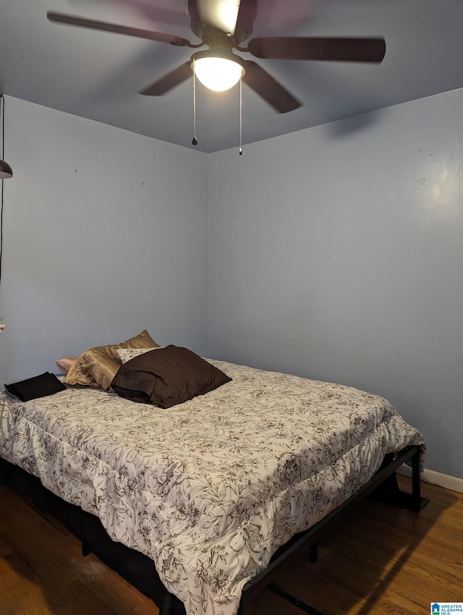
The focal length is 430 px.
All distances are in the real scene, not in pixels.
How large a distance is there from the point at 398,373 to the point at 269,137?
218 centimetres

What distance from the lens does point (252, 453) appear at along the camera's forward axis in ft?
5.69

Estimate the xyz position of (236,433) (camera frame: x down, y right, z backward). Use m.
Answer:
(0.57, 0.02, -1.94)

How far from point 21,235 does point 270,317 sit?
80.1 inches

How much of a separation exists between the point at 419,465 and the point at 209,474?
5.21 ft

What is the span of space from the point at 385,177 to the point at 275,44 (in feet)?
4.94

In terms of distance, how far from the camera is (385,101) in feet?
9.38

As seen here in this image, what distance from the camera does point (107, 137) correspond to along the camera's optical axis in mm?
3338

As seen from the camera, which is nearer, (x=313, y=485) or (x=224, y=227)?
(x=313, y=485)

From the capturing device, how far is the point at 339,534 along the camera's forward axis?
2312mm

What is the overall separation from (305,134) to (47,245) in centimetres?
215

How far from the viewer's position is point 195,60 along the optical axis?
5.79 ft

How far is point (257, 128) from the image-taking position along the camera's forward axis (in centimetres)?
339

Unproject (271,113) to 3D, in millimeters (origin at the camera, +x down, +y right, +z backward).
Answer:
(-1394, 288, -3061)

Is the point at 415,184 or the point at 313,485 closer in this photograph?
the point at 313,485

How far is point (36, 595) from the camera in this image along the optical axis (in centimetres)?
183

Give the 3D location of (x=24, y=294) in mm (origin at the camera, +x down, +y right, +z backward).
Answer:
(-87, -1423, -2938)

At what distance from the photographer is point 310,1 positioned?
70.1 inches

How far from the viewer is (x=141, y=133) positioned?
3527mm

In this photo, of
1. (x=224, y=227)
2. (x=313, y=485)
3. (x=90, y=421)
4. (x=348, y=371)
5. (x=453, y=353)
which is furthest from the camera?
(x=224, y=227)

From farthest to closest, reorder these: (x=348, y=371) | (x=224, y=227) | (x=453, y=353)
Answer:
(x=224, y=227) → (x=348, y=371) → (x=453, y=353)

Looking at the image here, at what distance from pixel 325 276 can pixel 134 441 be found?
2061 millimetres

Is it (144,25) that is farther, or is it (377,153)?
(377,153)
